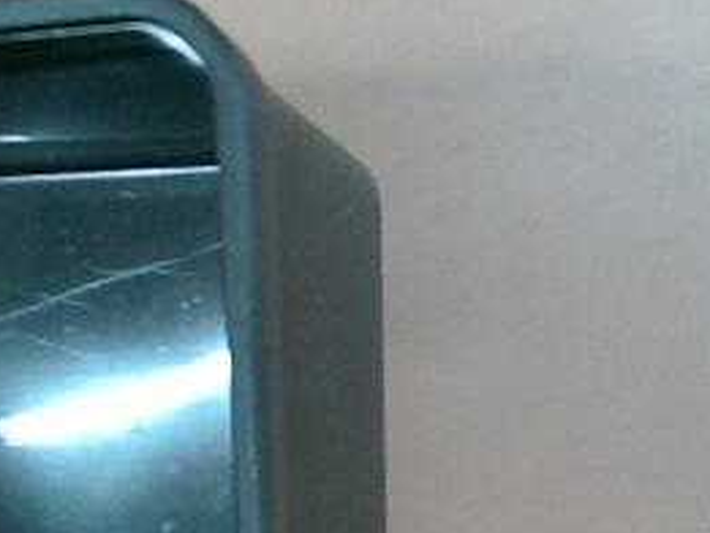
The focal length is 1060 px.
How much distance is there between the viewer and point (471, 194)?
0.324 m

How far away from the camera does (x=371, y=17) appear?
0.322 m

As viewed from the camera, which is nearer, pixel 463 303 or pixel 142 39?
pixel 142 39

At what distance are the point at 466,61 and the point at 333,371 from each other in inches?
7.13

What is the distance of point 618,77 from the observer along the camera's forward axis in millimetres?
320

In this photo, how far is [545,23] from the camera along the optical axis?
32.0cm

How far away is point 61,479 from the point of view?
9.42 inches

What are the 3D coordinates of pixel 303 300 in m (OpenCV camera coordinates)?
(-0.007, 0.005, 0.144)

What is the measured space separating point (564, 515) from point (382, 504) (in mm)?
148

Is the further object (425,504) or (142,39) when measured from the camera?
(425,504)

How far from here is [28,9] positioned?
0.131m

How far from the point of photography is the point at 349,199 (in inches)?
7.01

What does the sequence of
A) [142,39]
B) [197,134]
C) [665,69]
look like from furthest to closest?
[665,69]
[197,134]
[142,39]

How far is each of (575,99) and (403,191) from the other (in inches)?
2.25

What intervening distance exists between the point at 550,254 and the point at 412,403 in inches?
2.46

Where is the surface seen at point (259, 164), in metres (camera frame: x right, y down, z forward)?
(-0.011, -0.012, 0.127)

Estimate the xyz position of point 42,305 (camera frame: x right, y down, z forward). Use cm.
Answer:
(-7.0, 0.9, 23.6)

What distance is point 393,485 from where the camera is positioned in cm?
32.9

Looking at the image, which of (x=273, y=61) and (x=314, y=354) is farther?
(x=273, y=61)

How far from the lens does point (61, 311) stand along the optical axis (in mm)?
235

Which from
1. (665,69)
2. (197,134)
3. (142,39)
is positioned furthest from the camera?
(665,69)

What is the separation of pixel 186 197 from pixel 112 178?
0.017 meters

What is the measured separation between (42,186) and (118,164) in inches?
0.78
